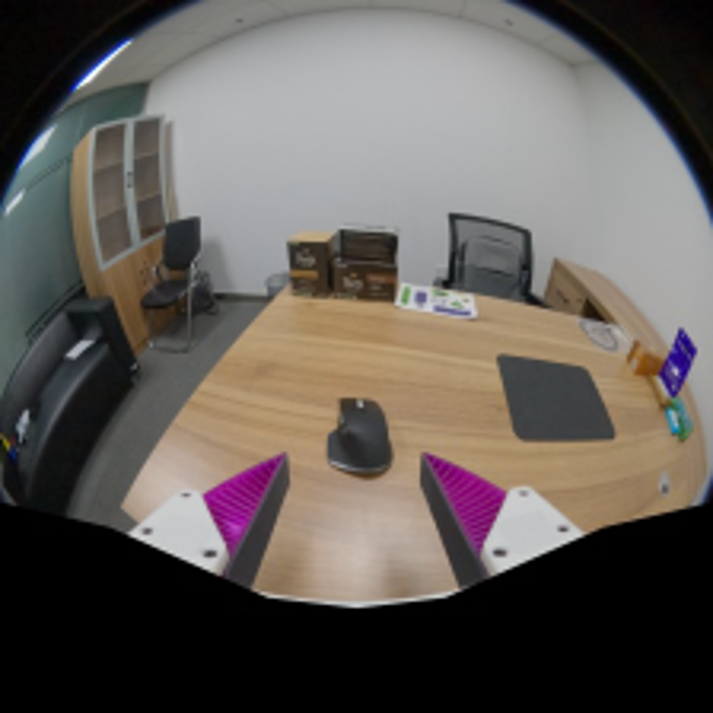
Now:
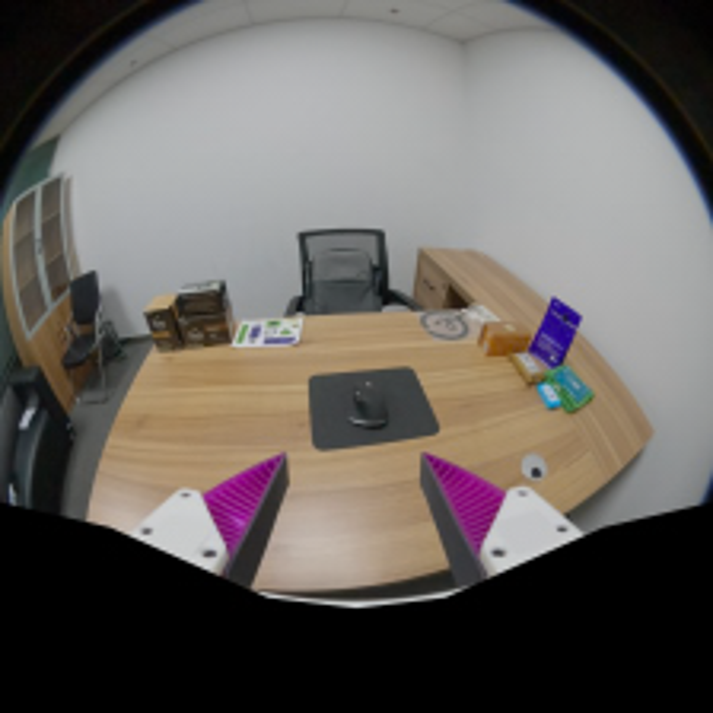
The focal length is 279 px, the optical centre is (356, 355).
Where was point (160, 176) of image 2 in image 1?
[285, 134]
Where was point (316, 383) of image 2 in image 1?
[506, 364]
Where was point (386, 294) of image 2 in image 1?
[528, 296]
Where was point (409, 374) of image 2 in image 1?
[584, 374]
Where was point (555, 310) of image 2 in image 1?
[680, 340]
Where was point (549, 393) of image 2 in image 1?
[673, 418]
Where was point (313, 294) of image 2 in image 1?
[463, 278]
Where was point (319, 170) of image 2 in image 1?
[460, 159]
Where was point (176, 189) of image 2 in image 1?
[303, 149]
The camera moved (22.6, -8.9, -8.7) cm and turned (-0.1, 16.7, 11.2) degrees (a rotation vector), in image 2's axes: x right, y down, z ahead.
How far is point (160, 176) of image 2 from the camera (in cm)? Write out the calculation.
Same point in image 1: (285, 134)
Lens distortion: too large to triangulate
Depth ≈ 119.9 cm
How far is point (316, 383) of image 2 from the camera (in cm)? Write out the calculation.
Same point in image 1: (506, 364)
Lens distortion: too large to triangulate
Depth ≈ 63.2 cm
